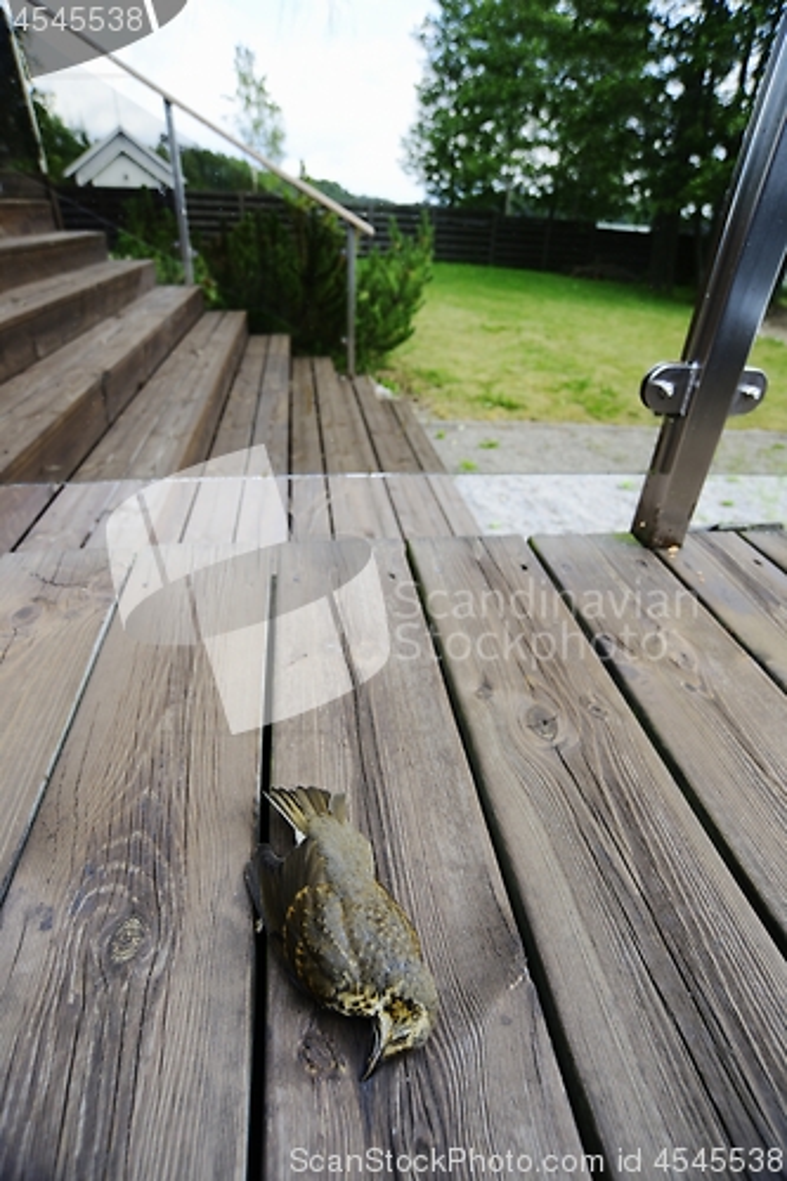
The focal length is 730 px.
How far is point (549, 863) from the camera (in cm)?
87.4
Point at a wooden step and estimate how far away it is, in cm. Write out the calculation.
Location: (173, 407)
Endpoints: (116, 478), (244, 312)
Apparent span = sqrt((244 - 116)^2 + (478 - 312)^2) = 210 px
Physical span: about 70.6 cm
Depth = focal length * physical span / apparent span = 730 * 70.6 / 210 = 245.4 cm
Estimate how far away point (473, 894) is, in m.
0.840
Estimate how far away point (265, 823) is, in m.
0.898
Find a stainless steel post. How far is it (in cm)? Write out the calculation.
Location: (180, 199)
Endpoints: (168, 100), (190, 284)
Apparent span = sqrt((190 - 168)^2 + (284 - 100)^2) = 185 px
Physical span: about 81.6 cm
Depth = focal length * physical span / apparent span = 730 * 81.6 / 185 = 322.0 cm
